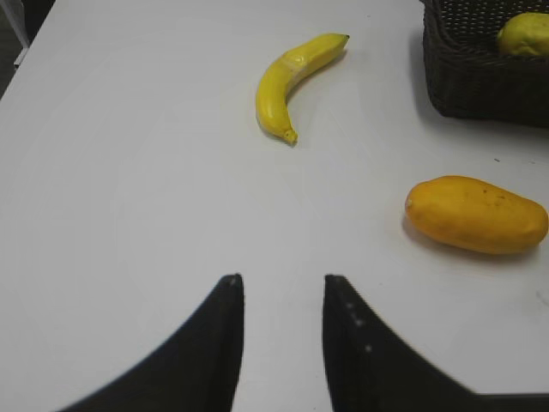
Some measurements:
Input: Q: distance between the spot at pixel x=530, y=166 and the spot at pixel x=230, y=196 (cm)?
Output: Around 30.2 centimetres, point to point.
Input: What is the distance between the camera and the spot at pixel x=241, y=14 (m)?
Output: Around 0.601 metres.
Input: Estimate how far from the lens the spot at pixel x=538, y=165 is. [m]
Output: The spot at pixel x=538, y=165 sits about 0.429 metres away.
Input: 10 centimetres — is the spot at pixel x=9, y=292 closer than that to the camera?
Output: nope
